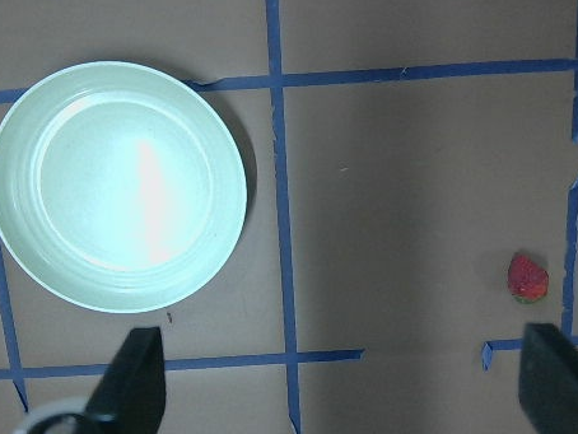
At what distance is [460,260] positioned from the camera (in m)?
0.498

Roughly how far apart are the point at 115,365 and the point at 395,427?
1.506 feet

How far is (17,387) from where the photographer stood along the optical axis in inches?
20.76

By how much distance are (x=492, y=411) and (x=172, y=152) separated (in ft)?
1.179

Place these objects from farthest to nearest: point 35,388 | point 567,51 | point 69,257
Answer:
point 35,388, point 69,257, point 567,51

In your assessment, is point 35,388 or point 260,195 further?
point 35,388

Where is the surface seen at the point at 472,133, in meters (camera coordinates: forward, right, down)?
(0.471, 0.147, -0.067)

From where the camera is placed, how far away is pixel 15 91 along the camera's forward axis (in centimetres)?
46.3

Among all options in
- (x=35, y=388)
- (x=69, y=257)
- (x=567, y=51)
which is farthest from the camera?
(x=35, y=388)

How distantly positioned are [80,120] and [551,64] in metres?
0.369

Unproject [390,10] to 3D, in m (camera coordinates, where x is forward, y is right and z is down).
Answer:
(0.448, 0.077, -0.157)

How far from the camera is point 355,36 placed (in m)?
0.453

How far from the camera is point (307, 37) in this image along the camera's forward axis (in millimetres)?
453

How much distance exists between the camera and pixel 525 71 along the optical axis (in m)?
0.459

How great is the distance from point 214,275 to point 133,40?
0.652ft

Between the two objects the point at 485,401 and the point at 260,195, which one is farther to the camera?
the point at 485,401

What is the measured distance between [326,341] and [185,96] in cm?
23.7

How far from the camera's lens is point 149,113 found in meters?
0.461

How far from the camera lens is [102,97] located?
457mm

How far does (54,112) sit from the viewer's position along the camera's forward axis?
0.458 metres

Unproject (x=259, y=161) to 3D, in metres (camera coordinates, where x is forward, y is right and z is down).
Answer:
(0.476, -0.024, -0.045)

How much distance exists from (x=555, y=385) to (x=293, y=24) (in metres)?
0.376
